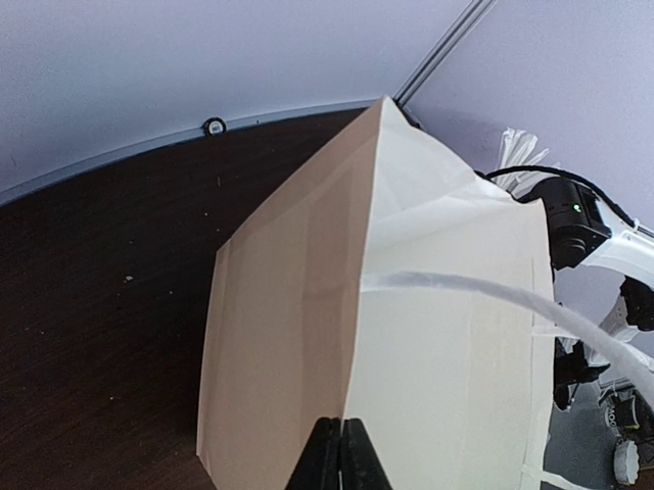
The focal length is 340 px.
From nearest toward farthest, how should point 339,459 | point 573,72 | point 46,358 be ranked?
point 339,459 < point 46,358 < point 573,72

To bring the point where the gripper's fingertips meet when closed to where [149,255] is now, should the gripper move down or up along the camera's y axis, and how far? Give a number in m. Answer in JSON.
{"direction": "up", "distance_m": 0.053}

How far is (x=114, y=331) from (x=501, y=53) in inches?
35.62

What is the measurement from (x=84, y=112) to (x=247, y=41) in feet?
0.818

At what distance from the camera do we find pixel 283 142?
1.892 ft

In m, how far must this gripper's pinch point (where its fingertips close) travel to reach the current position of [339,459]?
0.021

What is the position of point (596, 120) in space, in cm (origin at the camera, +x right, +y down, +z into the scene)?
(56.6, -29.3, 56.1)

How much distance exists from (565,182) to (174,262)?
454mm

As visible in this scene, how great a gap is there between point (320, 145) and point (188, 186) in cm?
26.6

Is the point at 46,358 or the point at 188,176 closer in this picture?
the point at 46,358

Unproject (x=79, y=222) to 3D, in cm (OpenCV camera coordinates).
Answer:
(-32.7, -4.3, 35.3)

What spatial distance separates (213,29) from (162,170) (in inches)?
8.31

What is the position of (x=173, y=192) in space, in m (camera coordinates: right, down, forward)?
(-0.226, -0.088, 0.437)

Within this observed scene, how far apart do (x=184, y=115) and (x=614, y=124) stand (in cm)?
84.1

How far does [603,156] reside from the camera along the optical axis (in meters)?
0.580

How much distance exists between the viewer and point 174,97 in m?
0.430

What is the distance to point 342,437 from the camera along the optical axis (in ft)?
0.263

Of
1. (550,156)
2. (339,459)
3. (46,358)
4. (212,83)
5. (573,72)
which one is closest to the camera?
(339,459)

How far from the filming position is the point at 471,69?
2.348ft

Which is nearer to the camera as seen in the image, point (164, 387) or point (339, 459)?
point (339, 459)

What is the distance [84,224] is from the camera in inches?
13.98

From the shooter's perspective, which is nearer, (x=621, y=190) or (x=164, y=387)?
(x=164, y=387)

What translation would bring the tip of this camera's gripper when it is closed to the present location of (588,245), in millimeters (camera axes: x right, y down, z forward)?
(239, -62, 174)

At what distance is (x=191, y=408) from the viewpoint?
33.0 cm

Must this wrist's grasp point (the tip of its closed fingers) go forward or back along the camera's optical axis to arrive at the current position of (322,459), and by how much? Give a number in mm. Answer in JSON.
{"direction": "back", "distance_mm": 24}

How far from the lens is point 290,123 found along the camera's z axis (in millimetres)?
610

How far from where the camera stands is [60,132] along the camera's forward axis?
32.9cm
